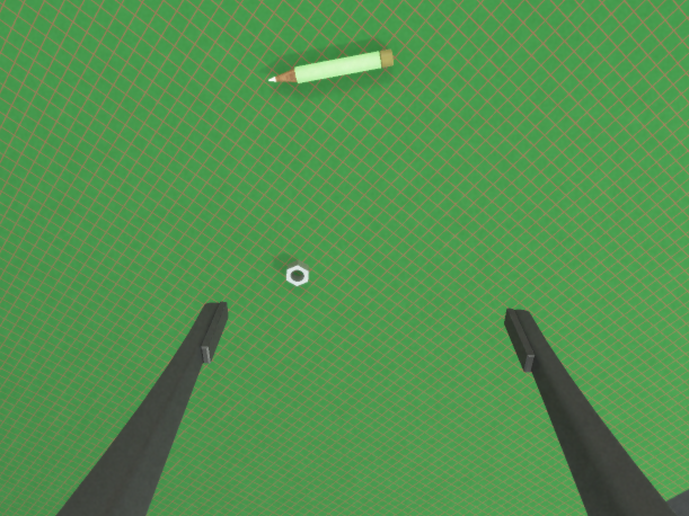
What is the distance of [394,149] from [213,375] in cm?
30.2

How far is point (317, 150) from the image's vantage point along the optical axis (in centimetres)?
41.7

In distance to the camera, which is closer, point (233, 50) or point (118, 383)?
point (233, 50)

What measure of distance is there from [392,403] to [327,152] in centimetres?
28.8

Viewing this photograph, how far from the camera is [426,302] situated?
1.609ft

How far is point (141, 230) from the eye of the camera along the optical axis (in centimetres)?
45.5

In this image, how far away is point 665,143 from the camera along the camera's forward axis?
0.411 meters

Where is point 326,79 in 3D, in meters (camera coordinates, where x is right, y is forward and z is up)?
(-0.014, 0.389, 0.135)

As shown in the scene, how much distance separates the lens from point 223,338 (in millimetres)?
515

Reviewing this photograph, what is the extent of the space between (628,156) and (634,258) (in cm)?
10.0

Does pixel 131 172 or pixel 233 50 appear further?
pixel 131 172

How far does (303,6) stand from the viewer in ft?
1.194

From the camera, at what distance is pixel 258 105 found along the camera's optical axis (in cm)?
39.9

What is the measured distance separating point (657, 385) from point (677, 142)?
0.876 ft

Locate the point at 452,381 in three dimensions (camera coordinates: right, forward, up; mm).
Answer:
(113, 540, -129)

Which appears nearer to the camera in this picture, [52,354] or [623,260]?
[623,260]

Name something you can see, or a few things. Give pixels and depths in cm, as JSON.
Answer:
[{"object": "nut", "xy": [296, 278], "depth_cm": 47.2}, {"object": "marker", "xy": [337, 67], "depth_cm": 37.3}]

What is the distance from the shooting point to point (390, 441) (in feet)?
1.923
